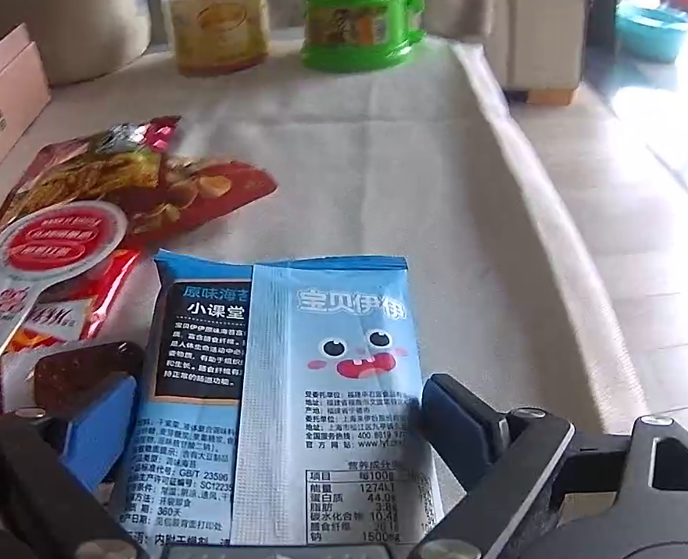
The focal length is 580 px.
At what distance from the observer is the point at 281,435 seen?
0.415 ft

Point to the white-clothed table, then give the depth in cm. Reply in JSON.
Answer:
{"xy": [349, 155], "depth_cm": 30.4}

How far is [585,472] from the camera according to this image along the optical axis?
0.082 meters

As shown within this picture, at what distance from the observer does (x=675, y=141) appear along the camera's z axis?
144.2cm

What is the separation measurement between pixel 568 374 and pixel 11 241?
0.233 meters

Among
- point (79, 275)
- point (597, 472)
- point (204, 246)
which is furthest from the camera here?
point (204, 246)

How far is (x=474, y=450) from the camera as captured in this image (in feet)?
0.341

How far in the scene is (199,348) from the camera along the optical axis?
0.458 feet

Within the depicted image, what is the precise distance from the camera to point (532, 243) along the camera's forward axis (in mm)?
228

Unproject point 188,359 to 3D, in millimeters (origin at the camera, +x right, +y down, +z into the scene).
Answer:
(-37, 20, 137)

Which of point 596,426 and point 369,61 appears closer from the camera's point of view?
point 596,426

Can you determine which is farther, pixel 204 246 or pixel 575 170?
pixel 575 170

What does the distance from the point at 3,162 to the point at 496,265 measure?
1.011 feet

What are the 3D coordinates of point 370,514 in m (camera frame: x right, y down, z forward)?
(0.006, 0.050, 0.117)

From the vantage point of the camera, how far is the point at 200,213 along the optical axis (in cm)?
24.8

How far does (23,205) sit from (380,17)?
0.271m

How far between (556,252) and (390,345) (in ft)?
0.336

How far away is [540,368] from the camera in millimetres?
183

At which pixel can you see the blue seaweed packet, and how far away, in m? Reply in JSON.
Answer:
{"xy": [318, 357], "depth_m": 0.144}
